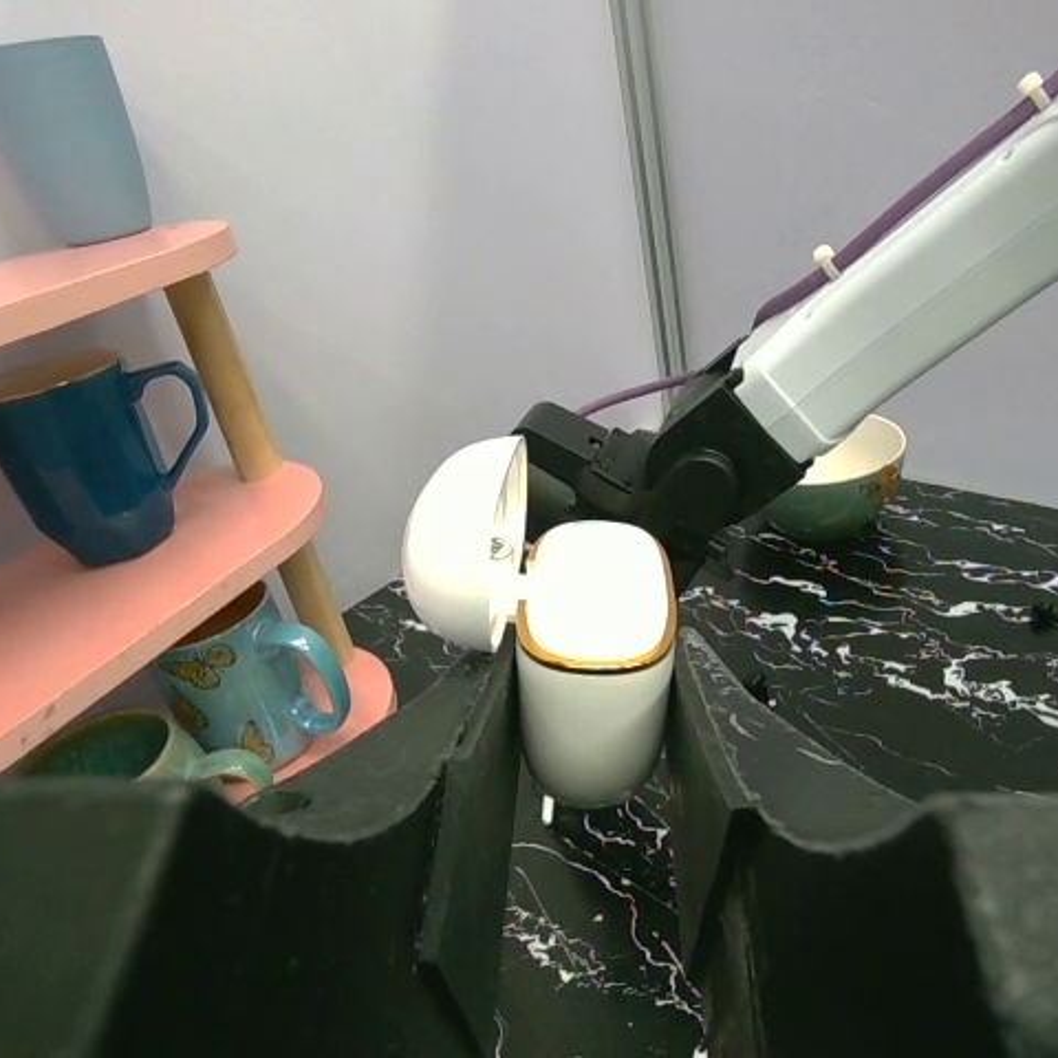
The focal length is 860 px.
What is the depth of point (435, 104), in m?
0.741
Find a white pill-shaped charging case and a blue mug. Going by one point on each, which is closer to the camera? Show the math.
White pill-shaped charging case: at (591, 607), depth ≈ 12.3 cm
Blue mug: at (62, 424), depth ≈ 45.6 cm
Compare the depths: 12.3 < 45.6
Answer: white pill-shaped charging case
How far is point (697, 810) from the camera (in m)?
0.091
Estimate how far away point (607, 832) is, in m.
0.525
